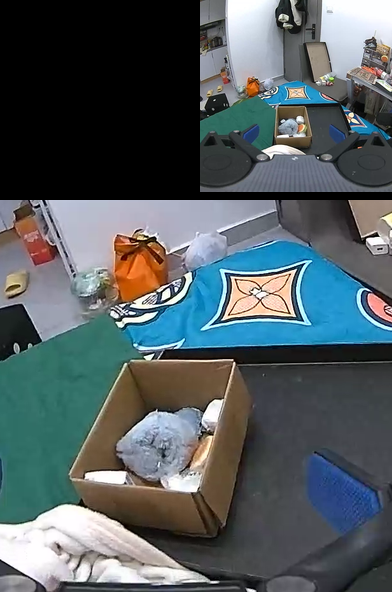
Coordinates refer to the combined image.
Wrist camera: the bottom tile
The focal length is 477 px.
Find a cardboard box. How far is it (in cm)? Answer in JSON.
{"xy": [152, 506], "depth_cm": 46.3}
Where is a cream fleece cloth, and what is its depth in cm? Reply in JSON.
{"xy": [76, 544], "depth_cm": 43.6}
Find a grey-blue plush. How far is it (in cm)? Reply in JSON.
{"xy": [158, 441], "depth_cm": 53.5}
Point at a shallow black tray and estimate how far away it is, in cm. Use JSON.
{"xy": [336, 407], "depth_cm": 57.4}
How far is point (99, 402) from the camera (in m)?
0.745
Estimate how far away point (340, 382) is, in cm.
60.4
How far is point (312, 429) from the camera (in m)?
0.562
